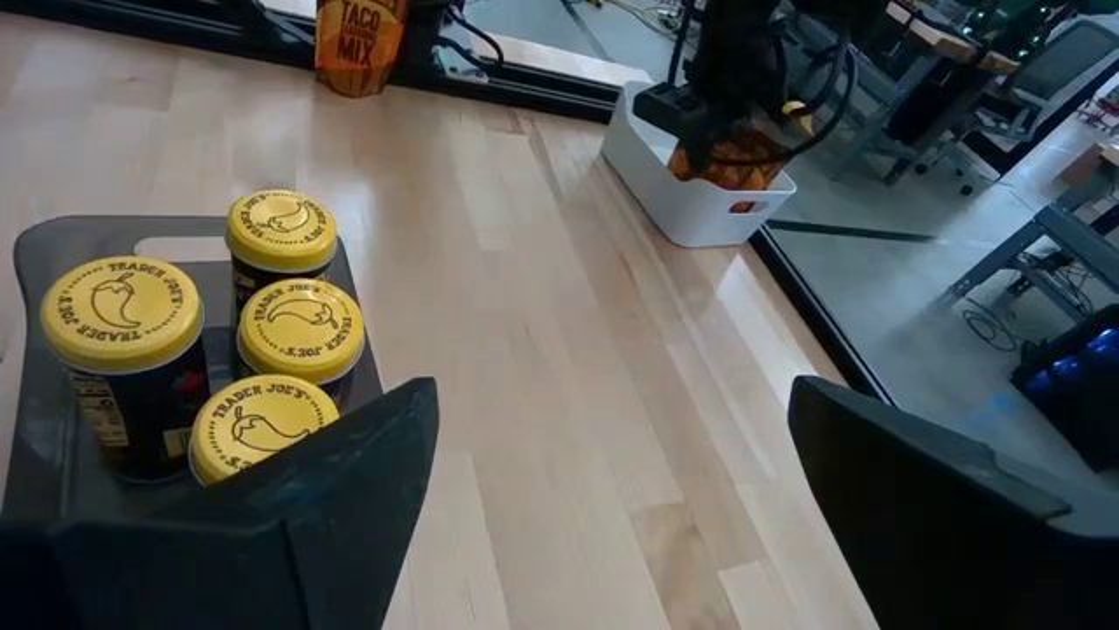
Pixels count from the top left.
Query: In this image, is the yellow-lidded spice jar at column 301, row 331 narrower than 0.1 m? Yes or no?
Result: Yes
